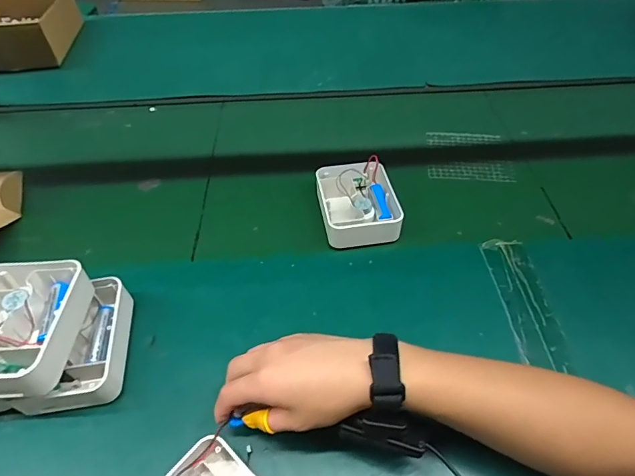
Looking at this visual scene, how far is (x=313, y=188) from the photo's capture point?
641mm

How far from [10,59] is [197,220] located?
0.595 meters

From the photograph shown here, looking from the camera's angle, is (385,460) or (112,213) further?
(112,213)

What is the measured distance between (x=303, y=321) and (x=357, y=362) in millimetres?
162

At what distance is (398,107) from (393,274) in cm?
29.0

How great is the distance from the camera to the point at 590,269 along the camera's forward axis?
0.502 m

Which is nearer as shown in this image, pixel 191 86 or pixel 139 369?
pixel 139 369

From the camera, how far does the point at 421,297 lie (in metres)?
0.511

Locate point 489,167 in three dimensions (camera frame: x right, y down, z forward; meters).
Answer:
(0.274, -0.113, 0.676)

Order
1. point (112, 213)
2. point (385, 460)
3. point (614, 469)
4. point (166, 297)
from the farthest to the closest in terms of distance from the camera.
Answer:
point (112, 213) → point (166, 297) → point (385, 460) → point (614, 469)

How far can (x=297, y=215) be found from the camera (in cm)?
60.6

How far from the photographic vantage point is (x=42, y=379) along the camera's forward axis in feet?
1.262

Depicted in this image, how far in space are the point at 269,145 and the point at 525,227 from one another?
427 mm

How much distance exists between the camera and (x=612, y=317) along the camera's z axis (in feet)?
1.518

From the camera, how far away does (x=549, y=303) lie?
0.489 metres

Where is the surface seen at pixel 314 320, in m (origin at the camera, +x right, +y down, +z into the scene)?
(-0.003, 0.094, 0.490)

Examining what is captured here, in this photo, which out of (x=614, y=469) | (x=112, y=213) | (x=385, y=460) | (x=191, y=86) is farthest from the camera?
(x=191, y=86)

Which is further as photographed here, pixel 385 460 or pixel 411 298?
pixel 411 298

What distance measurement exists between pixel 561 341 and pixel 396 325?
181 mm

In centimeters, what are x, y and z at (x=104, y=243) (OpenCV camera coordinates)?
(-28.7, 0.8, 58.8)

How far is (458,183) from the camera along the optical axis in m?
0.661

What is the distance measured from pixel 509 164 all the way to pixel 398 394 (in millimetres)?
490

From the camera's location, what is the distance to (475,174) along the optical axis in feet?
2.194
